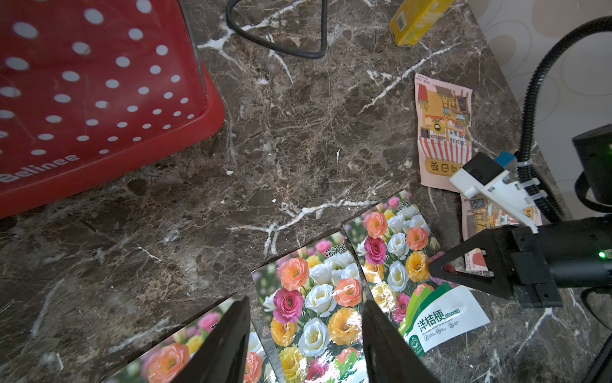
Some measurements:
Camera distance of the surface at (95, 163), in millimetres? 170
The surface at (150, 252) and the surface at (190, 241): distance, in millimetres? 35
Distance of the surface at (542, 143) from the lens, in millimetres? 450
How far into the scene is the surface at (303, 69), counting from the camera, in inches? 11.3
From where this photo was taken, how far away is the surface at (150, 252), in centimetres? 20.2
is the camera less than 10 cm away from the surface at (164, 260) no
